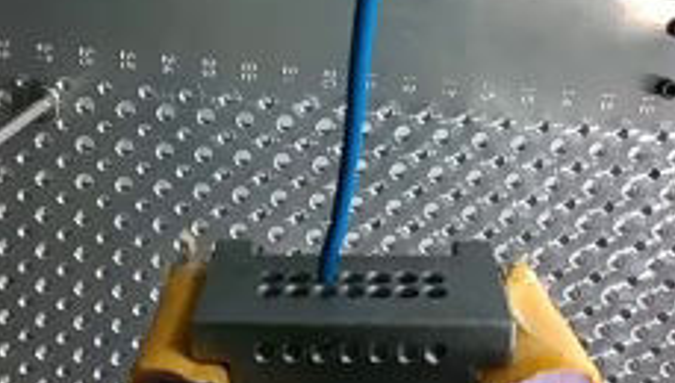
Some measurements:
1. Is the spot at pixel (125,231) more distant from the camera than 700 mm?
No
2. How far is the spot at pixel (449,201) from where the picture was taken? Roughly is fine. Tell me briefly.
460 mm from the camera.
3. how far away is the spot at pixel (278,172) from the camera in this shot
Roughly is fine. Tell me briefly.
Maybe 454 mm.
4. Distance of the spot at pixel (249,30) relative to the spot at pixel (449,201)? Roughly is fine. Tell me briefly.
Estimated: 135 mm.
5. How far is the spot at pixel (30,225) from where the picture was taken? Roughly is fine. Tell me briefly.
About 463 mm.
